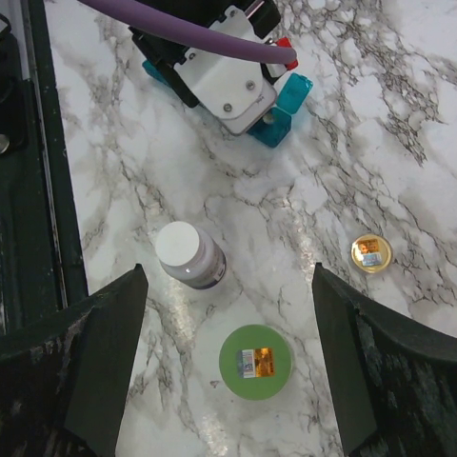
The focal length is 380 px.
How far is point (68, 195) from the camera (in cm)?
44.6
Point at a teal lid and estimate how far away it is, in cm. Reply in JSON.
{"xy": [254, 354], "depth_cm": 25.2}
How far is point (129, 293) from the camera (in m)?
0.127
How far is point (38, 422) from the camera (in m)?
0.071
